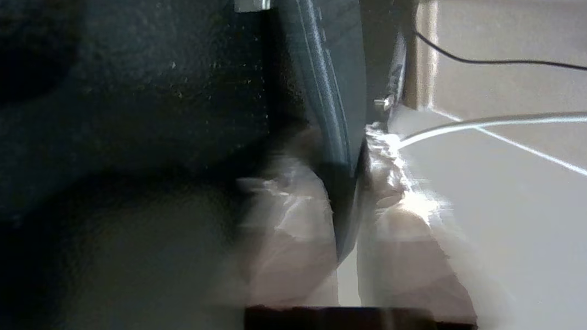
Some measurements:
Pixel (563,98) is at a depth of 38.6 centimeters.
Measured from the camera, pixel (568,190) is 43.1 centimeters away.
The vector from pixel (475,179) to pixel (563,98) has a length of 14.2 centimeters.
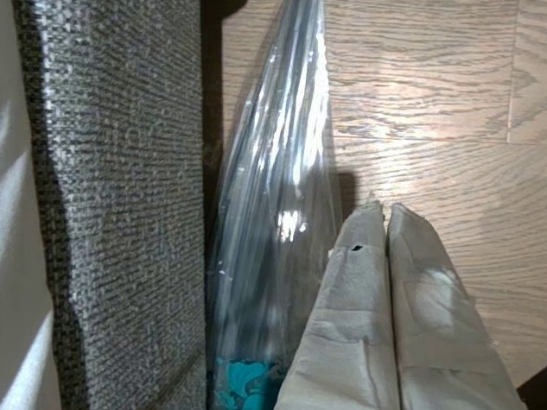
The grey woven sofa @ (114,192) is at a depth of 27.5 centimeters.
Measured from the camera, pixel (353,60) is 52.7 centimeters away.
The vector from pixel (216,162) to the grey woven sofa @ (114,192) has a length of 27.6 centimeters.
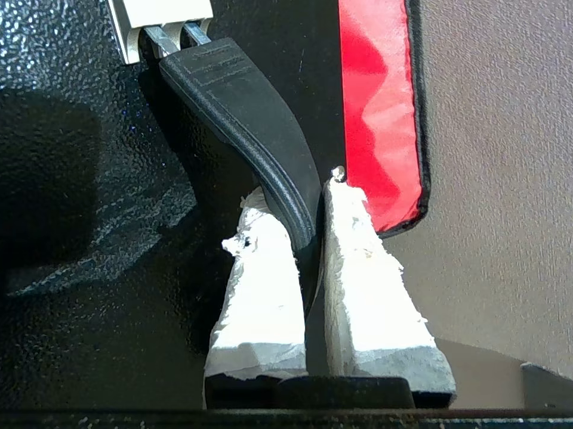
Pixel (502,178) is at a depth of 31.6 centimeters.
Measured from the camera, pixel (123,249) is 12.4 centimeters away.
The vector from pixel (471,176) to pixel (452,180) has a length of 1.7 centimeters.
